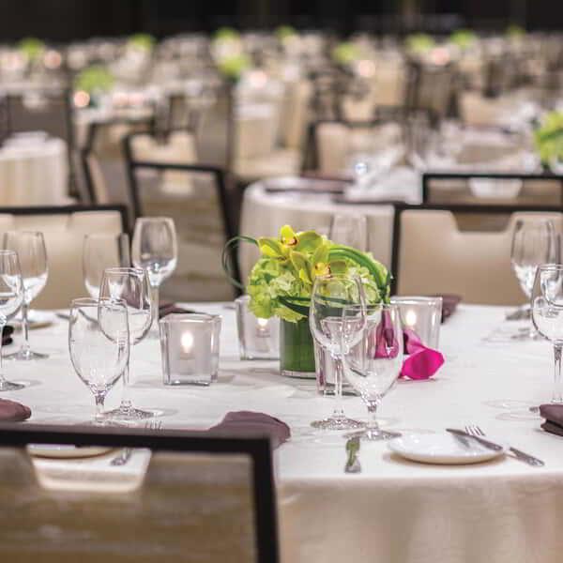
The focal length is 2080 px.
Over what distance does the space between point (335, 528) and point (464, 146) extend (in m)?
7.55

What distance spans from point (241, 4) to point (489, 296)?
125 ft

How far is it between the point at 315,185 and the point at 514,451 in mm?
5449

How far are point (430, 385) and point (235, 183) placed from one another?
35.0 ft

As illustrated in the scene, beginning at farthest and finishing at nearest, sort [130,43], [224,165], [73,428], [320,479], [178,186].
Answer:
[130,43]
[224,165]
[178,186]
[320,479]
[73,428]

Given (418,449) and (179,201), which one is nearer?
(418,449)

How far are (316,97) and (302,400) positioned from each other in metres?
11.6

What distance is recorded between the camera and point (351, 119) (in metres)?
15.8

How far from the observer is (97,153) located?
38.2ft

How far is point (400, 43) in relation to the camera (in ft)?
133

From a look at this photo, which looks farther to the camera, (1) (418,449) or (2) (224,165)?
(2) (224,165)

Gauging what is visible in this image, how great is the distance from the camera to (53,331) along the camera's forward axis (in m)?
4.66

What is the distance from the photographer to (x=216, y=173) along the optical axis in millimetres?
7967

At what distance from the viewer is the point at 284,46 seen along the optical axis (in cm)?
3416

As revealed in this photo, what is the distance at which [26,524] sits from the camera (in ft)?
8.41

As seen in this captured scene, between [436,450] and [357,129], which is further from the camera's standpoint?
[357,129]

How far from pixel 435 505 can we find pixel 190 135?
7.64 meters

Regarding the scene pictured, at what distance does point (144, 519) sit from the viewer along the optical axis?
2521mm

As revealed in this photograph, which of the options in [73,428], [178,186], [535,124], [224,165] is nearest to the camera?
[73,428]

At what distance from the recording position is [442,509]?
3039mm

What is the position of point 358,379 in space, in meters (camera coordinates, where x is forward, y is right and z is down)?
(3.27, 0.12, 0.15)

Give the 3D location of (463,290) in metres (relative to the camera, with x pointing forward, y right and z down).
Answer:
(6.03, 0.53, 0.03)

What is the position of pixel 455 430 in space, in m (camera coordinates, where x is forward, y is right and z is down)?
(3.35, 0.28, 0.24)
